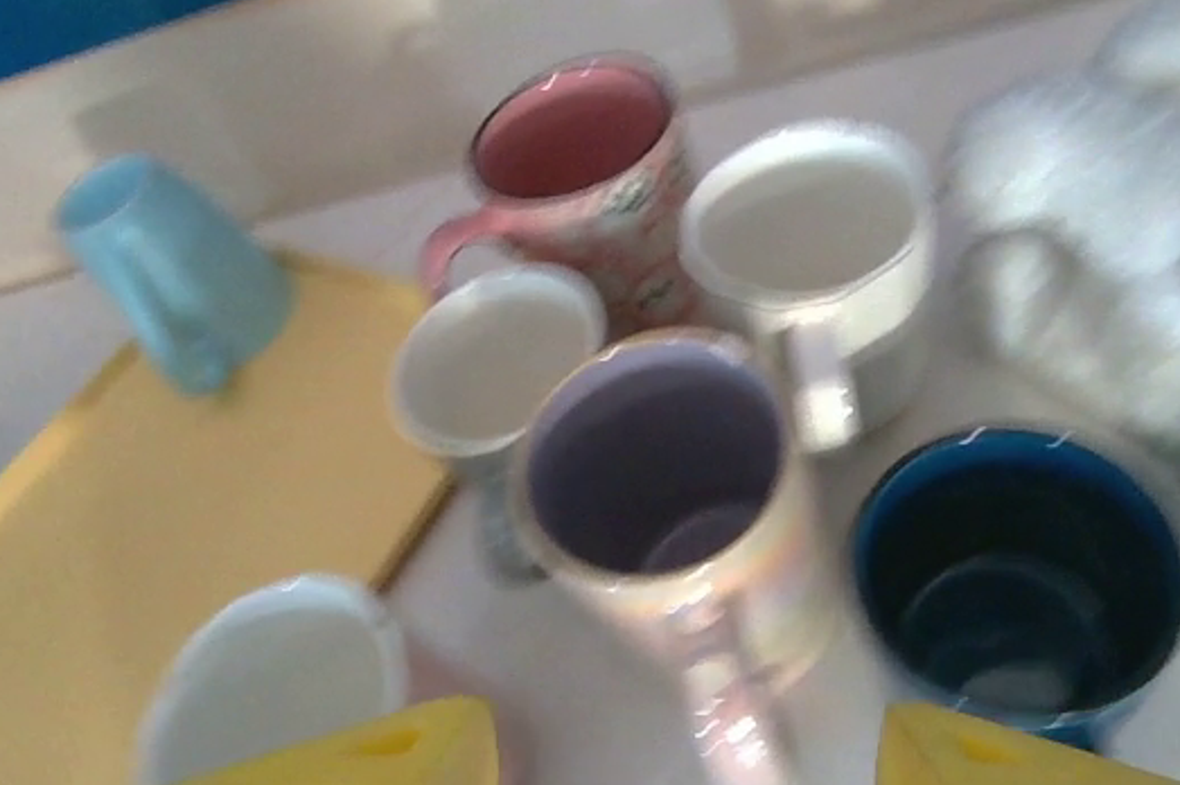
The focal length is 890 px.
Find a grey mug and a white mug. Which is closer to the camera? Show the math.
Grey mug: at (495, 357), depth: about 33.2 cm
White mug: at (804, 247), depth: about 29.8 cm
Depths: 29.8 < 33.2
Answer: white mug
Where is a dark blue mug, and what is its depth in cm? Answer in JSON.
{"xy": [1018, 585], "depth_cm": 30.9}
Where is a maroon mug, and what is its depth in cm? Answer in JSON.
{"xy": [571, 159], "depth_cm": 38.3}
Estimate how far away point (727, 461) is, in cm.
33.0
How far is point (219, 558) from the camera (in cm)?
42.9
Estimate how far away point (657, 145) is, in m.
0.333
